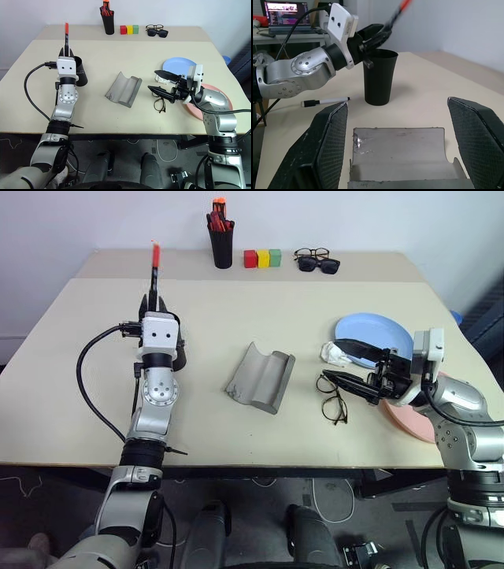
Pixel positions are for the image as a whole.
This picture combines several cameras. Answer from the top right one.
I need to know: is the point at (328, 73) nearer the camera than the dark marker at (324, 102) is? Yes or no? yes
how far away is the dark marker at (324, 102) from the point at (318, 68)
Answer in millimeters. Around 136 millimeters, point to point.
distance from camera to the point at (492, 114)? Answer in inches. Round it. Around 3 inches.
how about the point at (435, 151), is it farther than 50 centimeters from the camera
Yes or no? no
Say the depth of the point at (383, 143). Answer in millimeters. Approximately 293 millimeters.
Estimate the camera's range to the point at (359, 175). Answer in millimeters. The depth is 247 millimeters.
